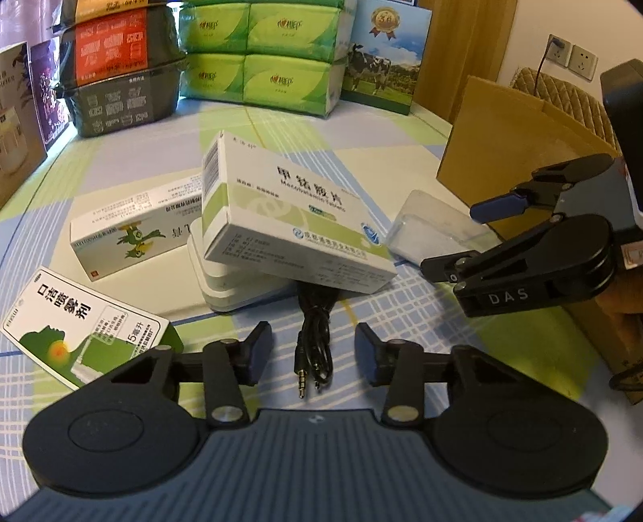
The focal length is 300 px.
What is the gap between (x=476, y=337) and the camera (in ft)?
0.590

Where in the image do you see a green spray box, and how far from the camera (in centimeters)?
(84, 321), 12.0 centimeters

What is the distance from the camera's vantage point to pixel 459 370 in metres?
0.078

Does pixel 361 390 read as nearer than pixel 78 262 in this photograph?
Yes

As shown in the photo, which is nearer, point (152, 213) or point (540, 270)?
point (540, 270)

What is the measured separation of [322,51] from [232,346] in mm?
379

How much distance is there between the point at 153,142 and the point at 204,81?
0.542 feet

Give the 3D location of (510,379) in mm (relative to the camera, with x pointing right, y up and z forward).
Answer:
(58, -36, 70)

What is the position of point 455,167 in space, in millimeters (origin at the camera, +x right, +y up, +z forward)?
(150, 96, 289)

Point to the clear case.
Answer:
[434, 233]

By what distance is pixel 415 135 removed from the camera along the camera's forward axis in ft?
1.336

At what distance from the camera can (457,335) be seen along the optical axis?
0.180 m

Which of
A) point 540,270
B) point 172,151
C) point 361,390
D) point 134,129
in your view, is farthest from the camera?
point 134,129

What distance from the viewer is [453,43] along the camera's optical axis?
0.572 meters

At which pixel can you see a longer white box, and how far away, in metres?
[136, 233], 0.175 metres

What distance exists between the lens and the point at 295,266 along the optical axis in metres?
0.145

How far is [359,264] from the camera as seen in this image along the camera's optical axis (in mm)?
164

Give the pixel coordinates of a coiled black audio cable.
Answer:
[316,342]

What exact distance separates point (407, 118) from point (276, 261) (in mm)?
441

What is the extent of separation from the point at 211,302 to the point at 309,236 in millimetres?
73

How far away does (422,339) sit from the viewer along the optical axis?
0.578ft

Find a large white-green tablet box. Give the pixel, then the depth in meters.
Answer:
(289, 224), 0.137 meters

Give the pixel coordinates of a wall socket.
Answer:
[570,56]
